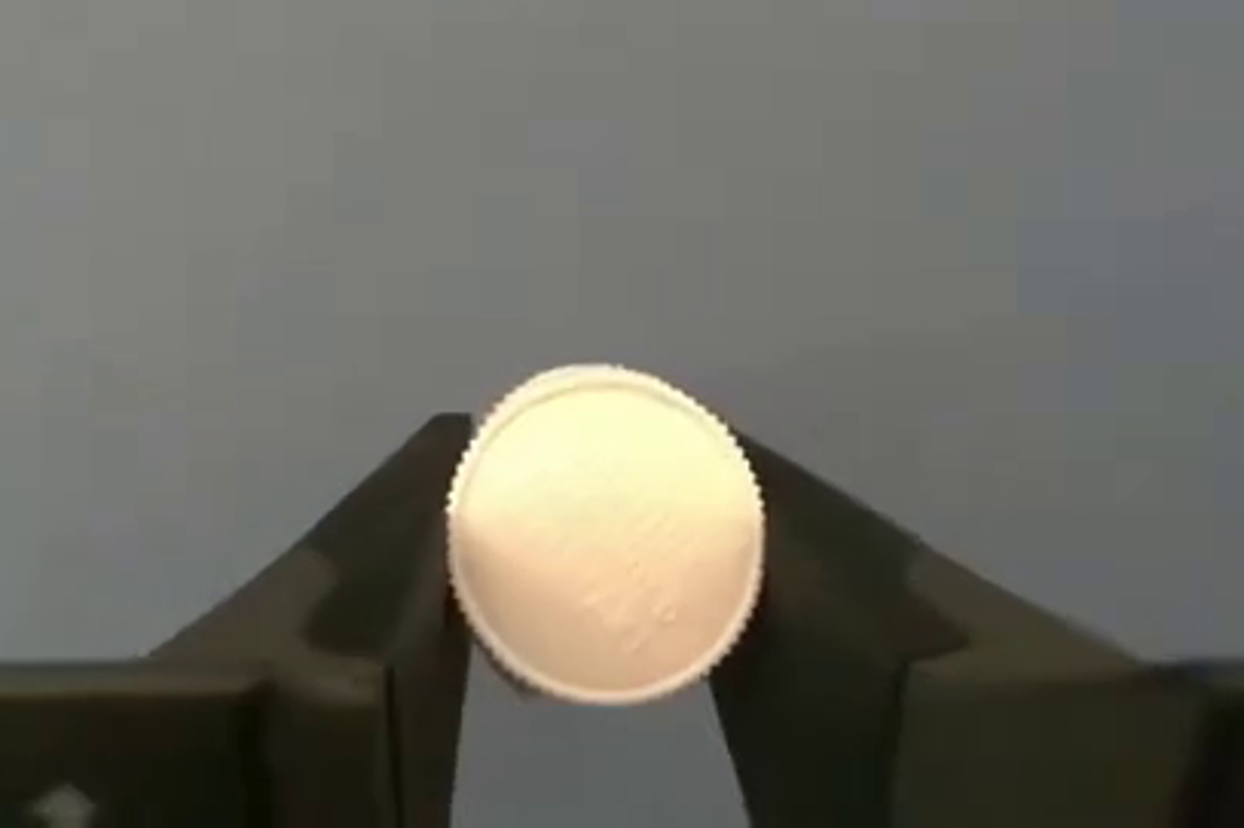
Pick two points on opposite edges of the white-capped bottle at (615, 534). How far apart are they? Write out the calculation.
True size ≈ 2.5 cm
Edges: (447, 534), (765, 534)
Apparent size = 765 - 447 = 318 px
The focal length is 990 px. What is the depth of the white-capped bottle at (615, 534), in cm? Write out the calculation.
Distance = focal length · true size / apparent size = 990 · 2.5 / 318 = 7.8 cm
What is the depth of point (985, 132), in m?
0.156
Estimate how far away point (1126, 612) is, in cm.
14.7
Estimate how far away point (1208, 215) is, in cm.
15.7
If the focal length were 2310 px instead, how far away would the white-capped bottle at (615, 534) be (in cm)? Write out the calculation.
Distance = focal length · true size / apparent size = 2310 · 2.5 / 318 = 18.2 cm
